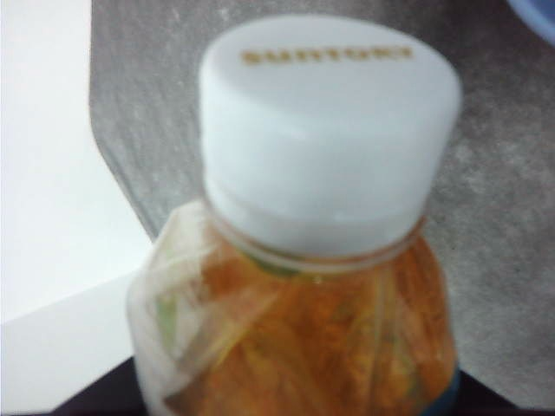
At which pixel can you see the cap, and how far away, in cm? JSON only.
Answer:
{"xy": [325, 130], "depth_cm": 21.6}

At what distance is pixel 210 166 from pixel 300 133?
86 mm

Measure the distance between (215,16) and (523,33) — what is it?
26.4cm

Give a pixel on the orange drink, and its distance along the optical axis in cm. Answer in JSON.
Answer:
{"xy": [321, 339], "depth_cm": 9.2}

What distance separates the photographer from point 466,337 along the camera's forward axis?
25.6 centimetres

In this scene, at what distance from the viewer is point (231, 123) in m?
0.235

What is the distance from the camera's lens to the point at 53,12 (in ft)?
1.706

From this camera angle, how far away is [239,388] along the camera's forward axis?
3.03 inches

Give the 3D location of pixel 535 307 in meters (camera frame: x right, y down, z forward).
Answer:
(0.138, 0.054, 0.217)

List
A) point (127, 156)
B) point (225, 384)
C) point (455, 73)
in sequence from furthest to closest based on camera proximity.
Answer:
point (127, 156), point (455, 73), point (225, 384)

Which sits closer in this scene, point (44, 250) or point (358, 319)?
point (358, 319)

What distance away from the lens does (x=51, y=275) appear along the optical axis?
0.721m

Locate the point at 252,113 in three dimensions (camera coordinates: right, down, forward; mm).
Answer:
(-18, -54, 224)

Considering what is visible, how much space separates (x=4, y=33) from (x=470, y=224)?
585 millimetres

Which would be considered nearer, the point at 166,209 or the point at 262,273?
the point at 262,273

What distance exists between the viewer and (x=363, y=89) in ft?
0.715

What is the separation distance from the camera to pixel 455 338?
0.863 feet

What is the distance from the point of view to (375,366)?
93 millimetres

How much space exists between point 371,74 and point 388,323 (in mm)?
159
